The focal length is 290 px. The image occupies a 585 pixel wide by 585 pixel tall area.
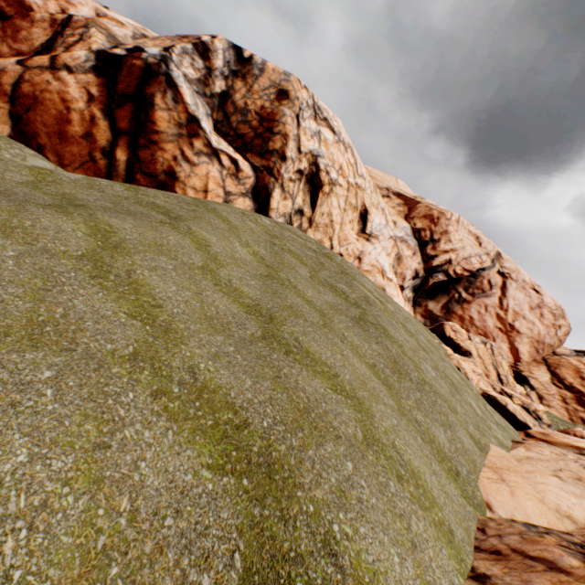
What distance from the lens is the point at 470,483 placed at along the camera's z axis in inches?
304

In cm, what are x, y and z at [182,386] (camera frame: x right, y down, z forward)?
(-170, 145, 451)

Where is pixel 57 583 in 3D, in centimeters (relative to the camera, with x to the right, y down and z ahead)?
(-181, 224, 225)

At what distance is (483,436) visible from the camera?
10703mm

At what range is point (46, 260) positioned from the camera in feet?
18.0

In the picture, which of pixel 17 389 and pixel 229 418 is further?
pixel 229 418

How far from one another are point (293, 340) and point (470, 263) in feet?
120

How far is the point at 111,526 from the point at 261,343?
4.25 m

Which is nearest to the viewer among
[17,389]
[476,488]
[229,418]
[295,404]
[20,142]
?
[17,389]

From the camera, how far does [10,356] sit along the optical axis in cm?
351

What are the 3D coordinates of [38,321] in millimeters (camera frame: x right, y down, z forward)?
(-3642, 413, 4199)

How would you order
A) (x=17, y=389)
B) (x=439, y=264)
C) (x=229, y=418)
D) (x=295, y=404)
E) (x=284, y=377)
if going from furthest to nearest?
(x=439, y=264)
(x=284, y=377)
(x=295, y=404)
(x=229, y=418)
(x=17, y=389)

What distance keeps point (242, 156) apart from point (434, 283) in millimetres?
28773

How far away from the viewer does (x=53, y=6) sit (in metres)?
19.6

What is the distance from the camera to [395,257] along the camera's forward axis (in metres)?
33.2

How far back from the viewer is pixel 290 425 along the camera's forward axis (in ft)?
15.3

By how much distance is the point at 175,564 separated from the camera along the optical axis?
9.00 feet

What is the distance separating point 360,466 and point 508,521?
16.2ft

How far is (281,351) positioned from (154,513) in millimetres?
4016

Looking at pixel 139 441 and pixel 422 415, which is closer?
pixel 139 441

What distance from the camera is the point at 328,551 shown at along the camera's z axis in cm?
321

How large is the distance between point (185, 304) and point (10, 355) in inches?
128
